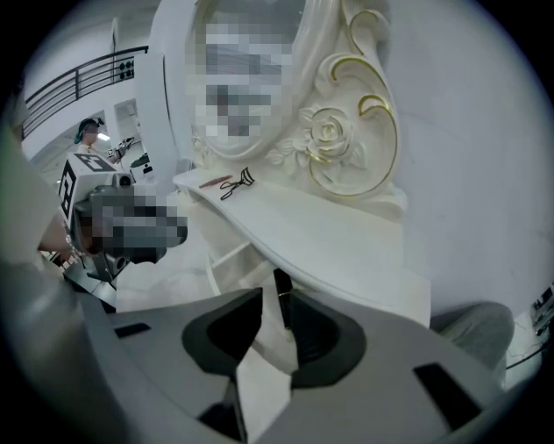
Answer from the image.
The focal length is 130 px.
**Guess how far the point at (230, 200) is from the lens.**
Approx. 224 mm

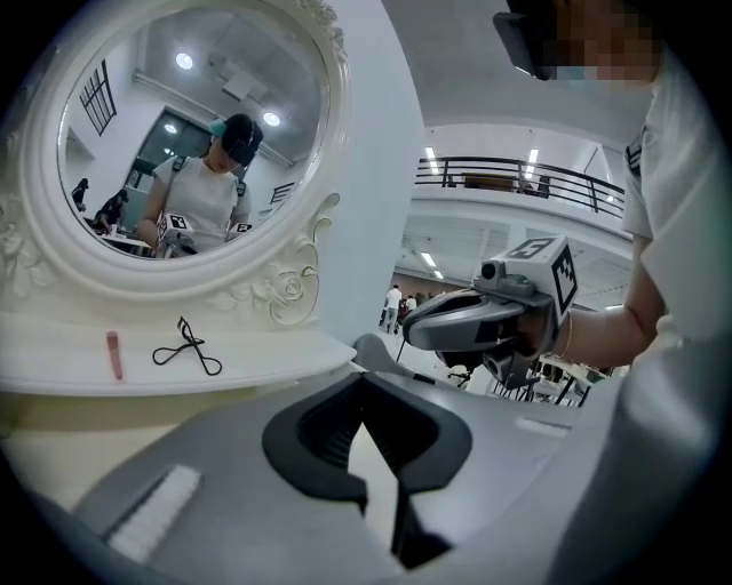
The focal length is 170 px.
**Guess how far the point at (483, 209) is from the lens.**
Approx. 2188 mm

